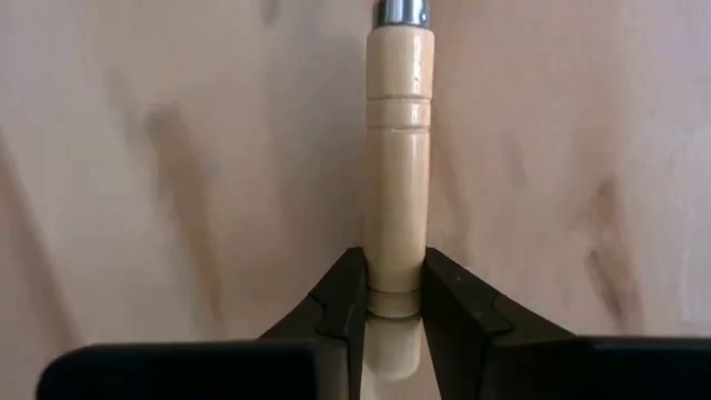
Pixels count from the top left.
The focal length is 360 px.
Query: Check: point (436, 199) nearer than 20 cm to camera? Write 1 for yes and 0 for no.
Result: 1
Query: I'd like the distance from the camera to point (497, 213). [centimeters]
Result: about 11.4 cm
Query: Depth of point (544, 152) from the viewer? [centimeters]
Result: about 11.1 cm
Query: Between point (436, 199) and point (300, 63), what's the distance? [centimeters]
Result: about 5.9 cm
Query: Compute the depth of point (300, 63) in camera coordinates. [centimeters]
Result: about 11.0 cm
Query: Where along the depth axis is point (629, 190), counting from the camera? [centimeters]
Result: about 11.2 cm
